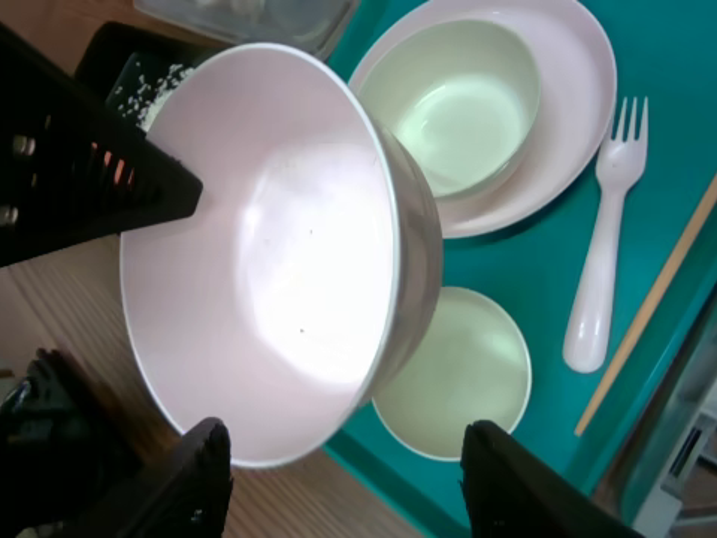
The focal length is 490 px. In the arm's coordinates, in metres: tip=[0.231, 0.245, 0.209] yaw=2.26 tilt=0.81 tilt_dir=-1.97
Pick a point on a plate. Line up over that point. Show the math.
Plate: at (560, 30)
Going straight down, the gripper lands at: (510, 414)
Offset right in the picture: about 0.052 m
Offset up in the picture: about 0.230 m
Picture right, in the arm's axes = (cos(yaw), sin(yaw)) = (cos(2.26), sin(2.26)) = (-0.636, 0.772)
Picture up, in the arm's axes = (-sin(yaw), cos(yaw)) = (-0.772, -0.636)
Move = offset right * picture right + offset up * picture up = 0.052 * (-0.636, 0.772) + 0.230 * (-0.772, -0.636) = (-0.211, -0.106) m
Target = tip + move = (0.231, 0.245) + (-0.211, -0.106) = (0.020, 0.139) m
Distance to move = sqrt((-0.211)^2 + (-0.106)^2) = 0.236 m
Lined up before the move (within 0.02 m)? 0.236 >= 0.02, so no
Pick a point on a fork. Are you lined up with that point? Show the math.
Fork: at (623, 151)
Going straight down, the gripper lands at: (510, 414)
Offset right in the picture: about 0.076 m
Offset up in the picture: about 0.146 m
Picture right, in the arm's axes = (cos(yaw), sin(yaw)) = (cos(2.26), sin(2.26)) = (-0.636, 0.772)
Picture up, in the arm's axes = (-sin(yaw), cos(yaw)) = (-0.772, -0.636)
Move = offset right * picture right + offset up * picture up = 0.076 * (-0.636, 0.772) + 0.146 * (-0.772, -0.636) = (-0.161, -0.034) m
Target = tip + move = (0.231, 0.245) + (-0.161, -0.034) = (0.070, 0.211) m
Distance to move = sqrt((-0.161)^2 + (-0.034)^2) = 0.165 m
Lined up (within 0.02 m)? 0.165 >= 0.02, so no
